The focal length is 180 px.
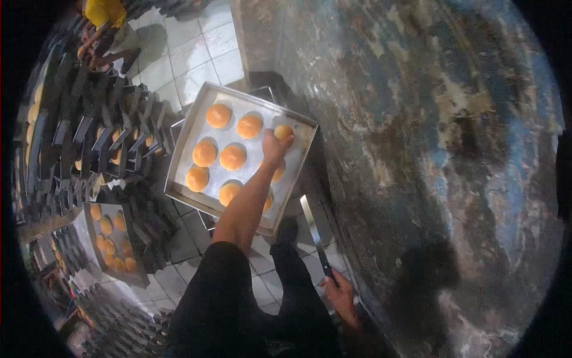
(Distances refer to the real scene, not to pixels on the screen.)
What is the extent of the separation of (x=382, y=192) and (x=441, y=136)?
0.251 metres

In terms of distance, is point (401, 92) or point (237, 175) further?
point (237, 175)

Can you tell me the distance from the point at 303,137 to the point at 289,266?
576 mm

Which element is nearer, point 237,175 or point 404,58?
point 404,58

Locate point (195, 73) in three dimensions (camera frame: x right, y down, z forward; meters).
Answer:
(-0.668, -0.716, 0.993)

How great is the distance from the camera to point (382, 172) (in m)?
0.385

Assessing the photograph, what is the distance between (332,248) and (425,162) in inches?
45.40

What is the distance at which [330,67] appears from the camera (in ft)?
1.248

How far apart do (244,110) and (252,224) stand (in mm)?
457

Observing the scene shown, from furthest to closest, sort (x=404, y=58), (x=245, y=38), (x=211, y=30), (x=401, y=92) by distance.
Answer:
(x=211, y=30) > (x=245, y=38) > (x=401, y=92) > (x=404, y=58)

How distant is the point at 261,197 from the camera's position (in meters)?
0.421

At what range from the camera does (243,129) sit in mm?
614

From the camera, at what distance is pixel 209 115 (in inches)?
23.04

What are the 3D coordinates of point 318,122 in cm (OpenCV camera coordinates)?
(9.7, -19.0, 62.7)

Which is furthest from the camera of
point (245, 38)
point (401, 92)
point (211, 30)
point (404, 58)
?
point (211, 30)

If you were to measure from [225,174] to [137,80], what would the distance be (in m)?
1.124

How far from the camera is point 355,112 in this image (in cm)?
38.2

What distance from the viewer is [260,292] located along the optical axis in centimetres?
115.7

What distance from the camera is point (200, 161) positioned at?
0.602 m

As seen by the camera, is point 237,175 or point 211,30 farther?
point 211,30

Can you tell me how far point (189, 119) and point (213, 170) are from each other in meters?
0.220

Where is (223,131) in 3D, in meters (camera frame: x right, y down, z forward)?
(-0.263, -0.175, 0.658)

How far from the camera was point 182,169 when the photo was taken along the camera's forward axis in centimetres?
63.9
